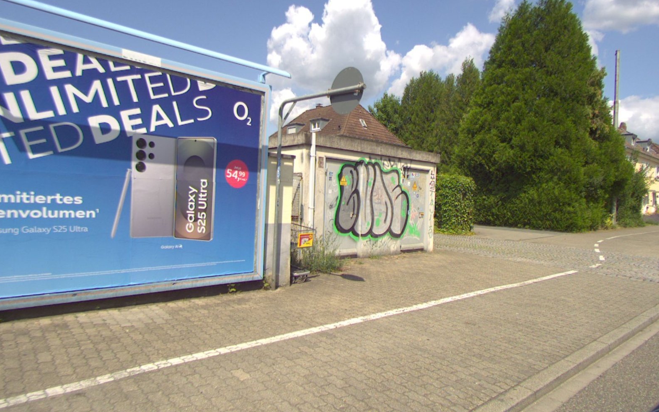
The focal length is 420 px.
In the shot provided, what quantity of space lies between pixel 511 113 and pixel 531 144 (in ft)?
8.04

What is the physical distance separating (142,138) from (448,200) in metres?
16.3

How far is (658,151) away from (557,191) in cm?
3743

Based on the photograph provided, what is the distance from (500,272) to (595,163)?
60.0 ft

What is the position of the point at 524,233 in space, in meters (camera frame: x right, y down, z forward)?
(9.35, 1.28, 20.17)

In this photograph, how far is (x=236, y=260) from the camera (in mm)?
6082

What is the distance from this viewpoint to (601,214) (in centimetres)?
2357

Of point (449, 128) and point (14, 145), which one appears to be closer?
point (14, 145)

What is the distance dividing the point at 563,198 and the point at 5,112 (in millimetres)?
24045

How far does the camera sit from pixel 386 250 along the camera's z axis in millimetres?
10366

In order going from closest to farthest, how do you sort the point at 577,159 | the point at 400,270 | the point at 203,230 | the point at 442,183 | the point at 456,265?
1. the point at 203,230
2. the point at 400,270
3. the point at 456,265
4. the point at 442,183
5. the point at 577,159

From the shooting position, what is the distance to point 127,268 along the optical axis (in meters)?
5.04

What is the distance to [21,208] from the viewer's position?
4.29 m

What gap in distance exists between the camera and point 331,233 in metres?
8.51

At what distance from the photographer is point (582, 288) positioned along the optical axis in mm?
7671

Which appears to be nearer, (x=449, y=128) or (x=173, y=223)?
(x=173, y=223)

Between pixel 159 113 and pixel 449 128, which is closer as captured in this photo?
pixel 159 113

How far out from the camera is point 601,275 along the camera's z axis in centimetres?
924

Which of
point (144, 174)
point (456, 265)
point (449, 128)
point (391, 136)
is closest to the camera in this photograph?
point (144, 174)

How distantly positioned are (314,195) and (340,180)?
0.92 m

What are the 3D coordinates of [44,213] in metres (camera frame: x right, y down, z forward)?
(-3.08, 0.08, 4.42)

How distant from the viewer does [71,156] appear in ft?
14.9

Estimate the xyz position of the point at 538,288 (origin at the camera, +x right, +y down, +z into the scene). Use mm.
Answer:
(3787, 1431, 7595)
